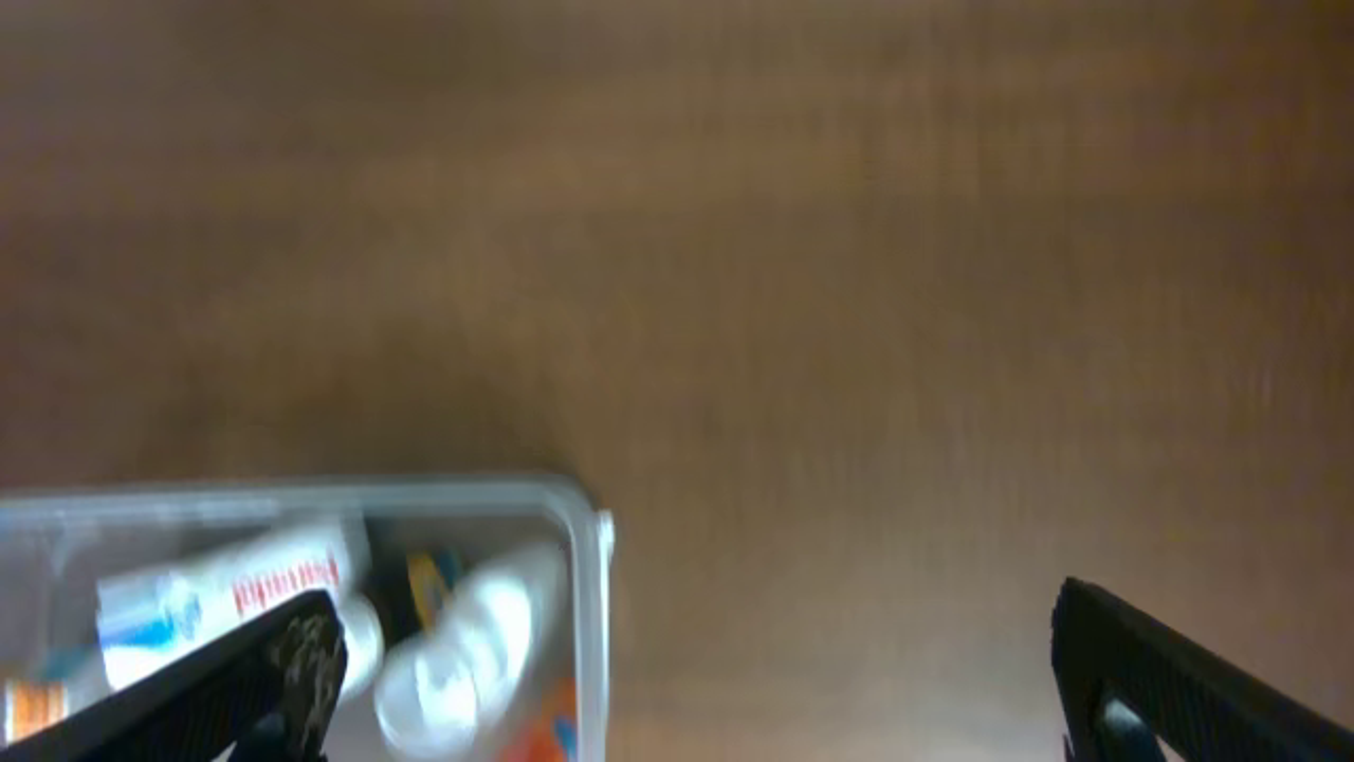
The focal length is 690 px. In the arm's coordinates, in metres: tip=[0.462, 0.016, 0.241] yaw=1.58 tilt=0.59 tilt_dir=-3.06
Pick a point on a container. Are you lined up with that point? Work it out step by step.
Container: at (77, 538)
Spot straight below the gripper: (695, 531)
Offset right in the picture ≈ -0.324 m
Offset up in the picture ≈ -0.009 m
Picture right, in the arm's axes = (cos(yaw), sin(yaw)) = (cos(1.58), sin(1.58)) = (-0.009, 1.000)
Picture up, in the arm's axes = (-sin(yaw), cos(yaw)) = (-1.000, -0.009)
Move = offset right · picture right + offset up · picture up = -0.324 · (-0.009, 1.000) + (-0.009) · (-1.000, -0.009) = (0.012, -0.324) m
Target = tip + move = (0.462, 0.016) + (0.012, -0.324) = (0.474, -0.308) m
Distance to move = √(0.012² + (-0.324)²) = 0.324 m
Lined up (within 0.02 m)? 0.324 ≥ 0.02, so no
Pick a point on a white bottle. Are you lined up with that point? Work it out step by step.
White bottle: at (453, 674)
Spot straight below the gripper: (695, 531)
Offset right in the picture ≈ -0.072 m
Offset up in the picture ≈ -0.037 m
Picture right, in the arm's axes = (cos(yaw), sin(yaw)) = (cos(1.58), sin(1.58)) = (-0.009, 1.000)
Picture up, in the arm's axes = (-sin(yaw), cos(yaw)) = (-1.000, -0.009)
Move = offset right · picture right + offset up · picture up = -0.072 · (-0.009, 1.000) + (-0.037) · (-1.000, -0.009) = (0.038, -0.072) m
Target = tip + move = (0.462, 0.016) + (0.038, -0.072) = (0.500, -0.056) m
Distance to move = √(0.038² + (-0.072)²) = 0.081 m
Lined up (within 0.02 m)? 0.081 ≥ 0.02, so no
